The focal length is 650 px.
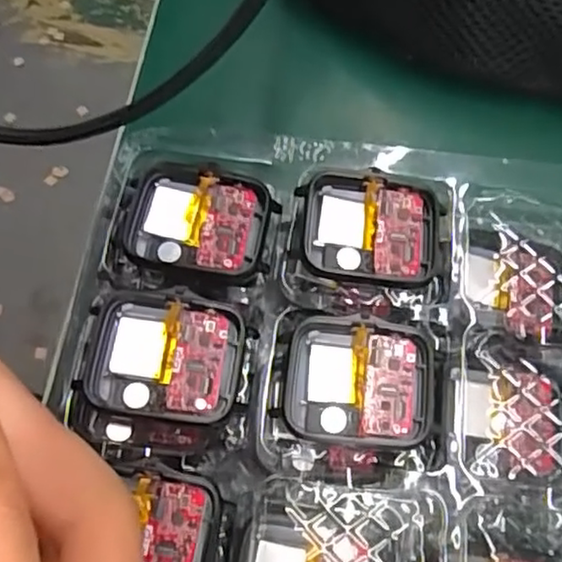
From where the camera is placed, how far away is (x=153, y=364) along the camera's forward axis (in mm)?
193

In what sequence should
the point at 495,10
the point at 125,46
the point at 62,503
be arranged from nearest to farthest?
the point at 62,503, the point at 495,10, the point at 125,46

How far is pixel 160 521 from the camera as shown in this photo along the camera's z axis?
177 mm

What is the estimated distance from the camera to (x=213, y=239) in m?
0.21

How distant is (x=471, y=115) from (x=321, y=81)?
0.224ft

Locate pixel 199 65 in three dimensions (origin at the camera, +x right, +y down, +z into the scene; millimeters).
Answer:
(-25, -67, 204)

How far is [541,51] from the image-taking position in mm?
247

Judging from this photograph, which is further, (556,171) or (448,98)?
(448,98)

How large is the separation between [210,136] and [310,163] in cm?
3.6

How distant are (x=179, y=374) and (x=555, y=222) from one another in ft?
0.45

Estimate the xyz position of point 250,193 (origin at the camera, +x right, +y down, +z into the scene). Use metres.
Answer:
(-0.010, -0.029, 0.214)

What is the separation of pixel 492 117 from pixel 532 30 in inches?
1.64

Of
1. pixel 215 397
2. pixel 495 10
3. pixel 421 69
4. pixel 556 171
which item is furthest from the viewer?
pixel 421 69

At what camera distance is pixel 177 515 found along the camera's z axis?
0.583 ft

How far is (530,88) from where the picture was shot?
0.26 metres

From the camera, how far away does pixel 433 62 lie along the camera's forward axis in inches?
10.44

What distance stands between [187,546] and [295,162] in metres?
0.12

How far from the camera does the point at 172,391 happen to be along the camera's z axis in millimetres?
190

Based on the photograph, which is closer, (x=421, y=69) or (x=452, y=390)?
(x=452, y=390)

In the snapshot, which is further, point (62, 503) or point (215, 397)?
point (215, 397)

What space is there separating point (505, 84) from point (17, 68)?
981 millimetres

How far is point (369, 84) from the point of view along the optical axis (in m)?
0.28

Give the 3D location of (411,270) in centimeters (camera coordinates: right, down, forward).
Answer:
(4.1, -0.3, 20.1)
